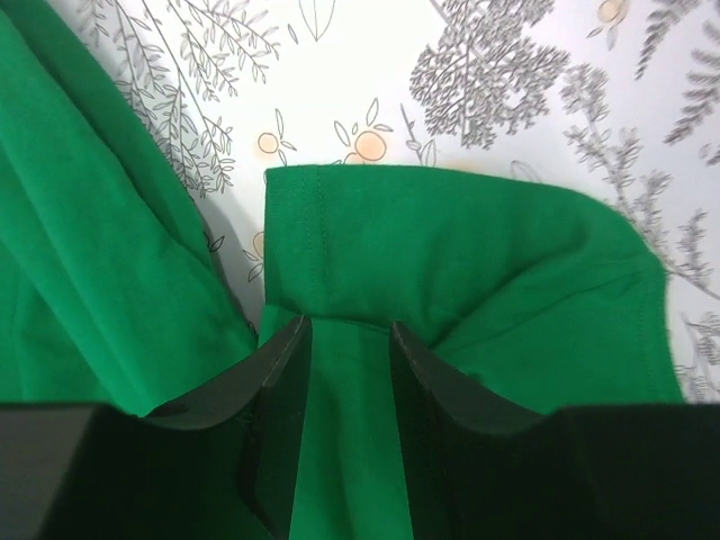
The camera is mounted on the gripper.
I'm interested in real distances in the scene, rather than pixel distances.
From the point at (x=273, y=55), how far is the point at (x=312, y=429)? -> 15.2 centimetres.
Less than 8 centimetres from the camera: is that where the point at (x=273, y=55) is? -> No.
what depth is the point at (x=201, y=359) at -> 17.3 centimetres.
camera to the point at (x=674, y=251) distance pls -> 18.6 centimetres.
The point at (x=466, y=174) — depth? -> 17.8 centimetres.
Please tell me the depth of the point at (x=392, y=75) as seen from the camera. -> 17.3 centimetres.
How much distance separates the camera from the point at (x=312, y=429)? -> 18.5 centimetres.
